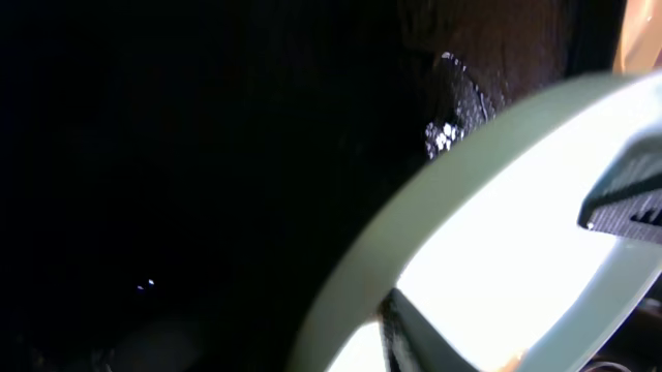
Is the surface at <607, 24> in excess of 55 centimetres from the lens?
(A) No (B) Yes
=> A
